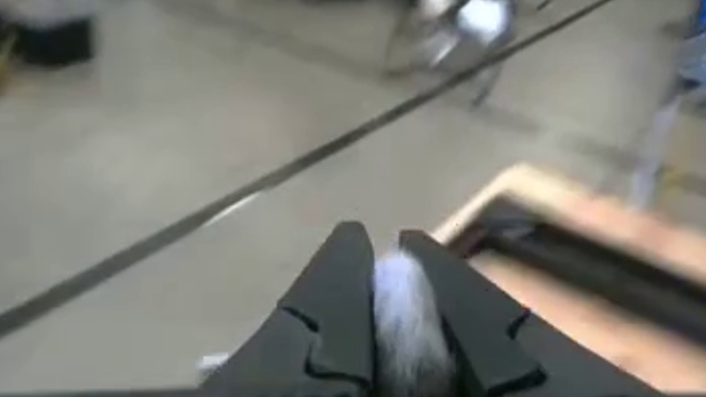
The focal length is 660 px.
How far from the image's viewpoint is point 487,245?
609 mm

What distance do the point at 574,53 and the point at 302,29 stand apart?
1.565m

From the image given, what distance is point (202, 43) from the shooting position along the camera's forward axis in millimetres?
3328

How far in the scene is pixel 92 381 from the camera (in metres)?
1.503

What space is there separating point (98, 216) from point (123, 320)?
1.563 ft

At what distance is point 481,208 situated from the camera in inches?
25.16

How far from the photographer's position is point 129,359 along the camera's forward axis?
156.5 cm

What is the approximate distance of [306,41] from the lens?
3.514m

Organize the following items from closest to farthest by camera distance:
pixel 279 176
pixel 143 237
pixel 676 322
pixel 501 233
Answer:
pixel 676 322
pixel 501 233
pixel 143 237
pixel 279 176

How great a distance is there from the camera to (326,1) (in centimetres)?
420.8

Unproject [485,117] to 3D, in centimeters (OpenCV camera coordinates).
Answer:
(57.8, -36.0, 289.3)

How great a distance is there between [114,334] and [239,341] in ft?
0.997

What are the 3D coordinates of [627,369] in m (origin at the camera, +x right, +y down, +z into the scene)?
(0.203, 0.126, 0.505)

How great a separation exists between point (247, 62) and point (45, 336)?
1.879 m

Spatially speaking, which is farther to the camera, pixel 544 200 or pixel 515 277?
pixel 544 200

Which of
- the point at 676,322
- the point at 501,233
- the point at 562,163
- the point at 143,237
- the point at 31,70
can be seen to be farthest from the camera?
the point at 31,70

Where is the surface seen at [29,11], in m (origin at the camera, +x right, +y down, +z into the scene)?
(-1.553, -0.895, 3.032)

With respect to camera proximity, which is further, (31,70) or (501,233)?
(31,70)

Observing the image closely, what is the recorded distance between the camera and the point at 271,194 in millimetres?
2224

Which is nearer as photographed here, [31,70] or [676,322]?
[676,322]

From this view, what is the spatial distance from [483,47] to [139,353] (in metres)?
2.126

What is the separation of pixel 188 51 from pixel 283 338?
10.991 ft

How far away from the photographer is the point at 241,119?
2655 millimetres
